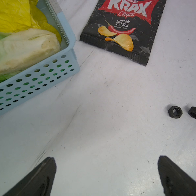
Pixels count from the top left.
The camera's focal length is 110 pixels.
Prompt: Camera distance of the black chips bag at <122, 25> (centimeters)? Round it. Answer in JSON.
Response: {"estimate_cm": 25}

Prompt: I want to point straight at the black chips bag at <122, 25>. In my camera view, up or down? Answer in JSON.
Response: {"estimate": "up"}

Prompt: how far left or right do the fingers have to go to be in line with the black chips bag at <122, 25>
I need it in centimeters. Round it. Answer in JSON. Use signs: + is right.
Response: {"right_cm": 5}

